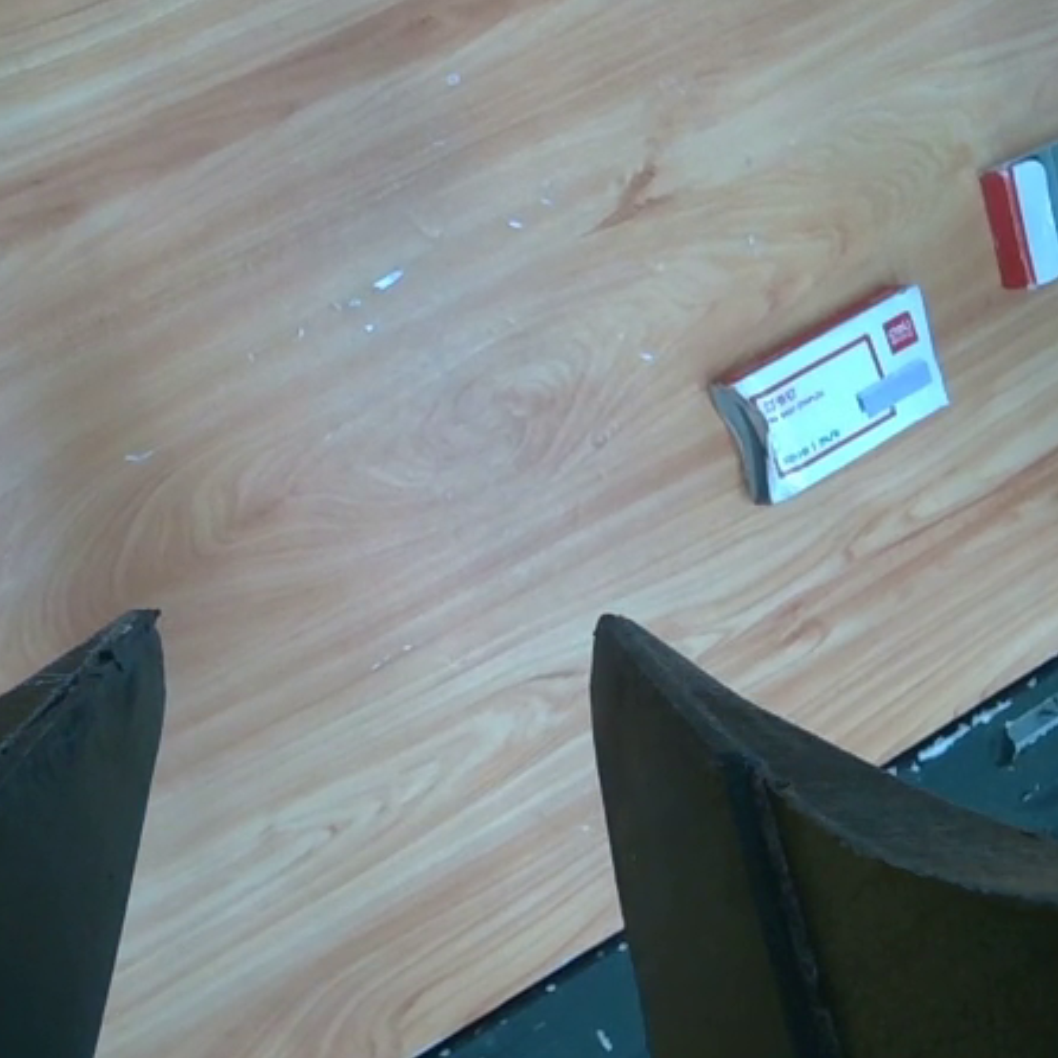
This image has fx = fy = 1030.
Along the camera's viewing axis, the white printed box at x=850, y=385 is 297 millimetres out.
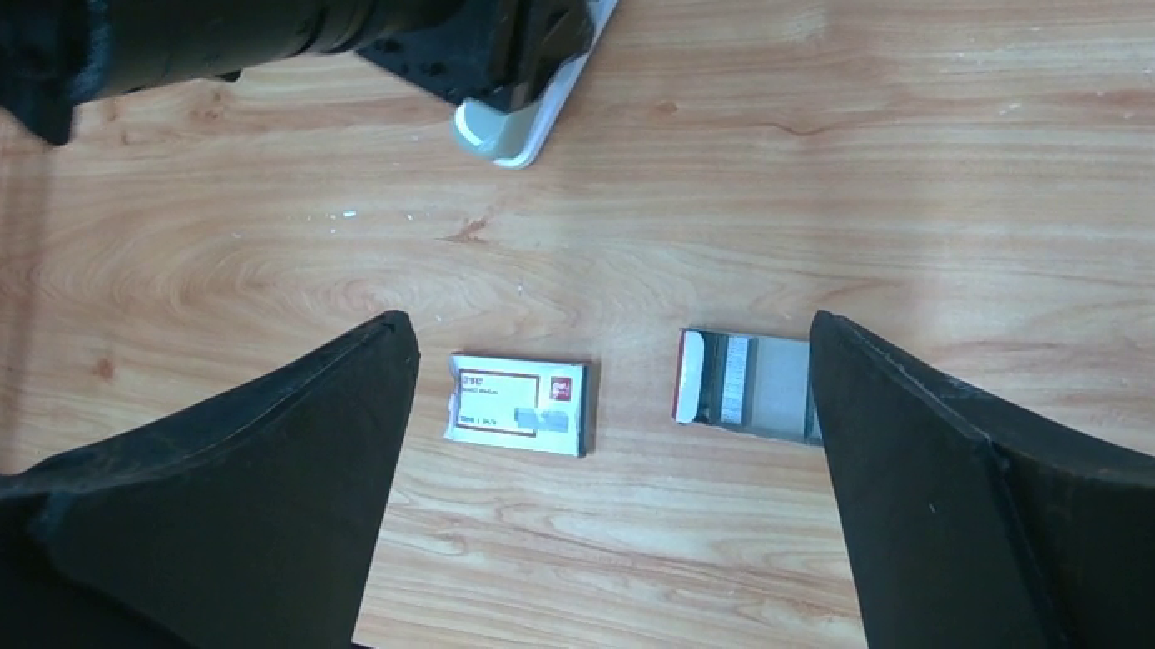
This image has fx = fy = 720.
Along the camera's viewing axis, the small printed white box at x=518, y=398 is 315 millimetres out.
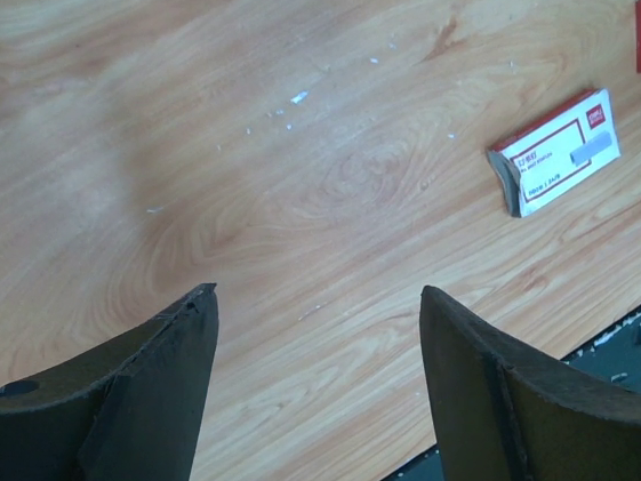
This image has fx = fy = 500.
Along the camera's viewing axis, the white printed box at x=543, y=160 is 248 millimetres out.
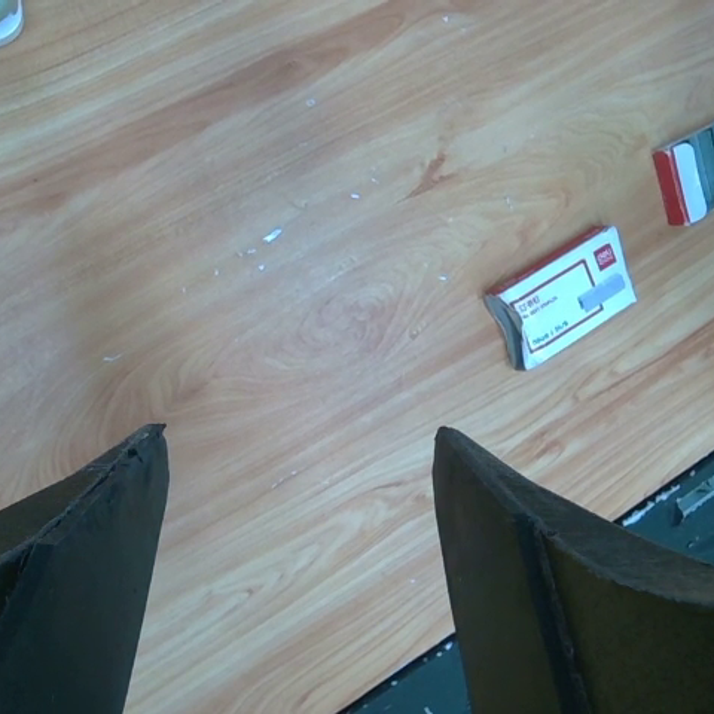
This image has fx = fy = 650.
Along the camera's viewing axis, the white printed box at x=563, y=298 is 289 millimetres out.
